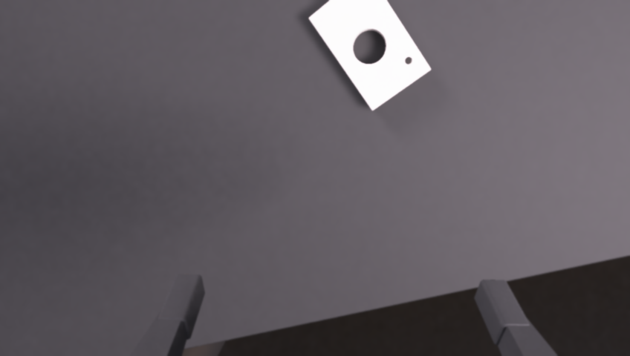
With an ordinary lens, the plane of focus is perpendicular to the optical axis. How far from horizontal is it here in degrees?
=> 18
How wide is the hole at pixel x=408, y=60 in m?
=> 0.005
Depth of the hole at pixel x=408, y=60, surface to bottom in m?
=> 0.008
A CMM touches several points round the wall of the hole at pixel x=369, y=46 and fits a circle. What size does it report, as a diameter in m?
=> 0.022
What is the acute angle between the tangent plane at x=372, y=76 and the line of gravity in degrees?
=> 90
